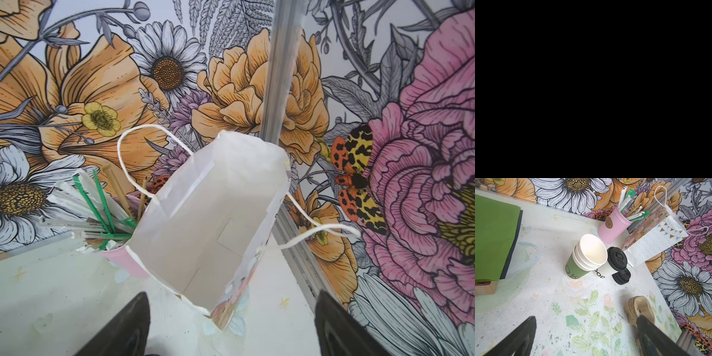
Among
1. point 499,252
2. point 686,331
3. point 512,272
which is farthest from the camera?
point 686,331

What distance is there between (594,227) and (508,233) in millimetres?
418

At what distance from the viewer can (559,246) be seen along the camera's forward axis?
0.39 meters

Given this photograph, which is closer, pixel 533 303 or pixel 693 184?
pixel 533 303

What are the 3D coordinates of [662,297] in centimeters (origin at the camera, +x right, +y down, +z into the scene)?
(41.7, 17.0, 66.7)

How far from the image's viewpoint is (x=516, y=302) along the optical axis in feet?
0.81

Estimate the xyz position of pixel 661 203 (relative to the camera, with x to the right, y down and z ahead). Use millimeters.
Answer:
(451, -396, 703)

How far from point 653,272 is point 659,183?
517 millimetres

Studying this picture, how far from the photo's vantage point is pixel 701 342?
25.02 inches

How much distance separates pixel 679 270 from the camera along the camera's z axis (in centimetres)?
67.5

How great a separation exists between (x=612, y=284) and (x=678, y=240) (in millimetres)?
321

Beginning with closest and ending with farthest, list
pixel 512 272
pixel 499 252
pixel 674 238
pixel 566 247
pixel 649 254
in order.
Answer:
pixel 499 252 < pixel 512 272 < pixel 566 247 < pixel 674 238 < pixel 649 254

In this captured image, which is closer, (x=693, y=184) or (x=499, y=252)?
(x=499, y=252)

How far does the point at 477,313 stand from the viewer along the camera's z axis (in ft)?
0.66

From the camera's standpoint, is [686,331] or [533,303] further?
[686,331]

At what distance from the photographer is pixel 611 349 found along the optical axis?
337 mm

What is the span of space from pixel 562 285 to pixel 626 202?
386mm

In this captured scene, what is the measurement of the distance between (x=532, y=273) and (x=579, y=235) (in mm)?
265

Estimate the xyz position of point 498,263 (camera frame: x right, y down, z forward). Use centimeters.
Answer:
(-19.4, -0.6, 19.9)

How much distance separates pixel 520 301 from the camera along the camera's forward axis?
0.823ft

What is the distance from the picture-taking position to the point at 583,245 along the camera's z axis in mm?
270

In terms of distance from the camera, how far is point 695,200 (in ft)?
1.95

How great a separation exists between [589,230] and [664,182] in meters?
0.52
